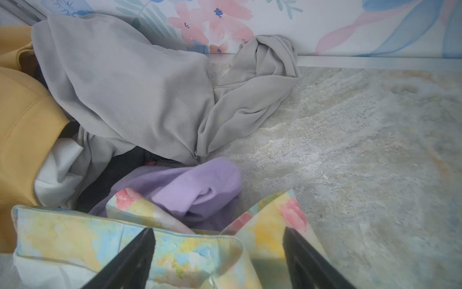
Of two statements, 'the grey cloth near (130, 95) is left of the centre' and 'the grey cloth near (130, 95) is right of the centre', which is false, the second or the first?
The second
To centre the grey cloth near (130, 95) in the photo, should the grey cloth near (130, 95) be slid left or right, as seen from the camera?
Right
